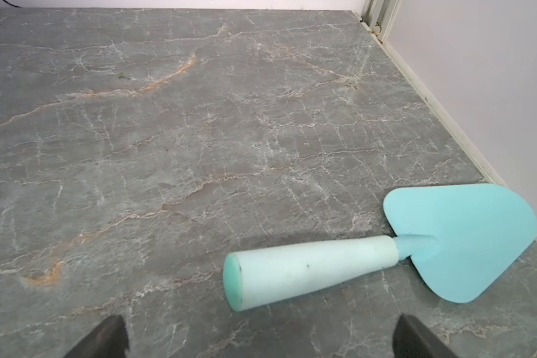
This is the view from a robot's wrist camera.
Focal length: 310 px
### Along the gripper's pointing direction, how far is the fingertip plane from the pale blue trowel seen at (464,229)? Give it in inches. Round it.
around 4 inches

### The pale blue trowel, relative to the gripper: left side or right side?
right

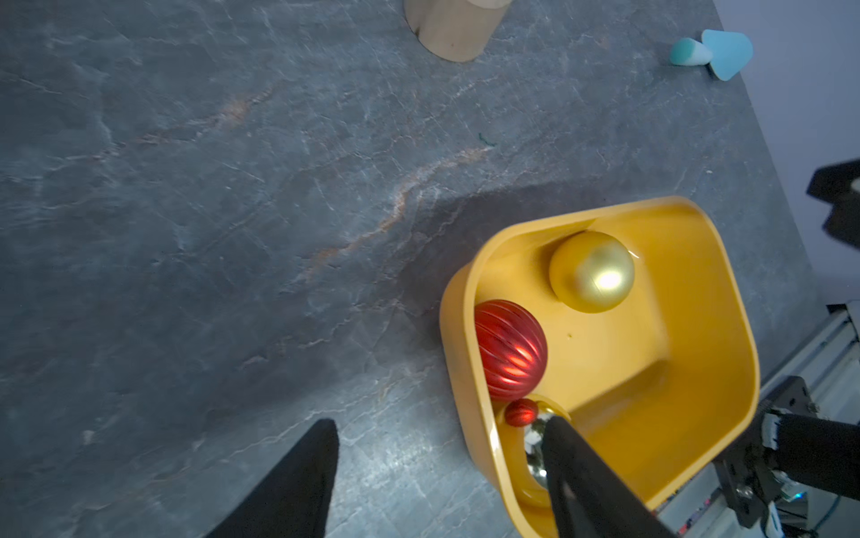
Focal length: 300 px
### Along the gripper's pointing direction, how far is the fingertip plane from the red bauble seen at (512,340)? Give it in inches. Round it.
around 3 inches

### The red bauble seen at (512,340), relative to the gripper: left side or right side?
right

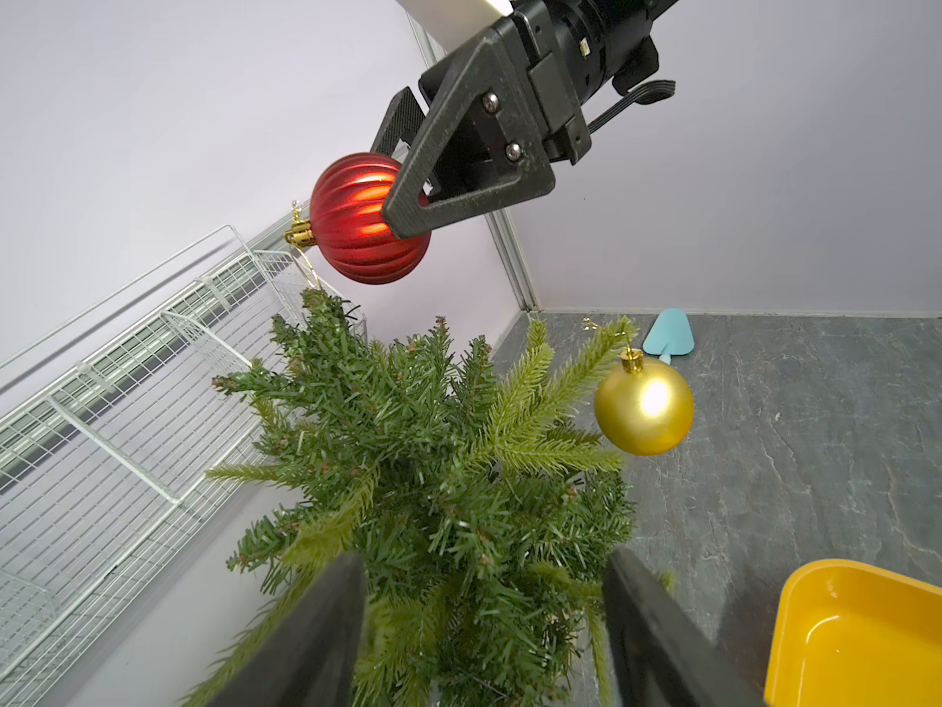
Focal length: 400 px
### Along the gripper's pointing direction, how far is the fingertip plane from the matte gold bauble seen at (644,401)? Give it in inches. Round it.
around 5 inches

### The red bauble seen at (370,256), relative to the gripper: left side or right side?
left

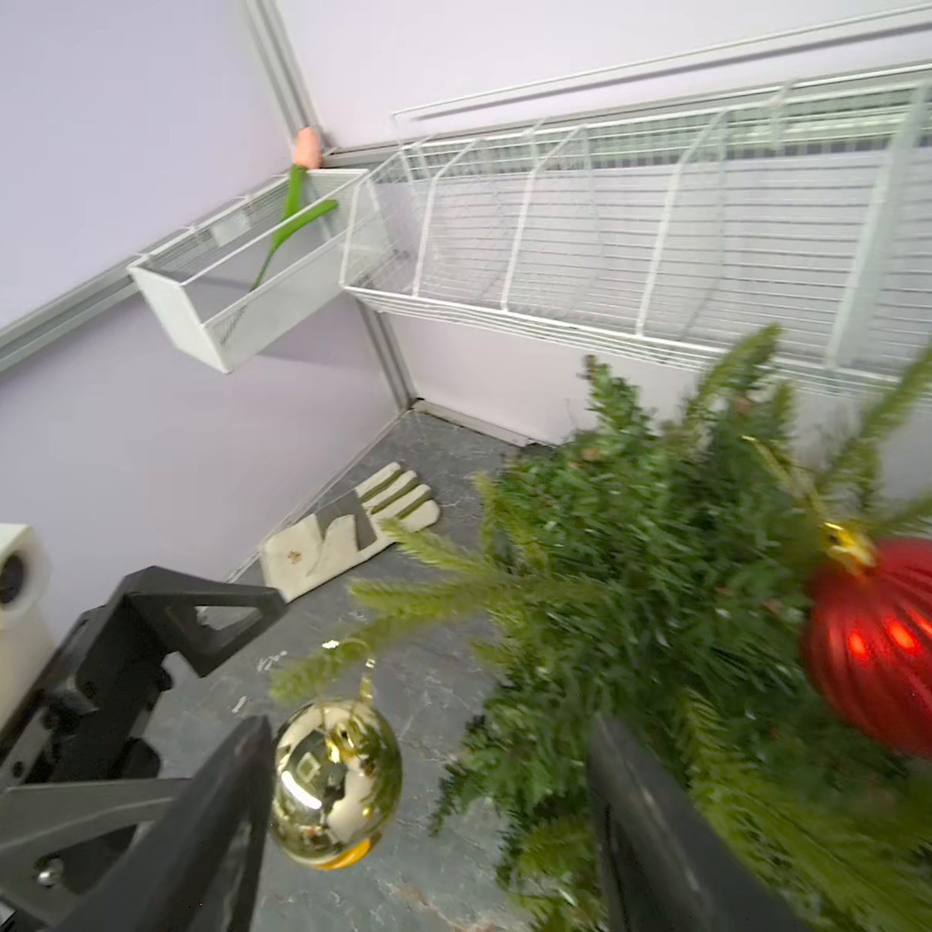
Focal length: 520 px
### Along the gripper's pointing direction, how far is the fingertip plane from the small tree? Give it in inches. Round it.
around 4 inches

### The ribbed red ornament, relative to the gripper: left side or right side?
right

